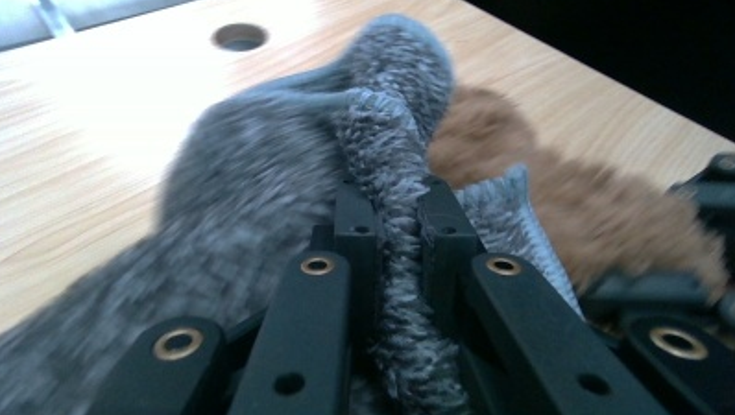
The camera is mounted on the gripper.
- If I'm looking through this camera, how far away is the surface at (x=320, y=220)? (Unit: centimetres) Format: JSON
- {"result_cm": 10.5}
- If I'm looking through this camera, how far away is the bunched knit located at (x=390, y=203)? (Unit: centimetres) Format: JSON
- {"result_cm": 10.0}
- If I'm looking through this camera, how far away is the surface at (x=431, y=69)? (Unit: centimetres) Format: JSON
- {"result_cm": 12.6}
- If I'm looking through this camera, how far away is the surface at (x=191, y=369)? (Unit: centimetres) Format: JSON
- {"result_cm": 5.4}
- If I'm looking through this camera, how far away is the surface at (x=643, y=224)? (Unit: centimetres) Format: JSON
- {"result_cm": 12.4}
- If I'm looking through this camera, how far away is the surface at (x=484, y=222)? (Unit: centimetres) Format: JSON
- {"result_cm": 11.2}
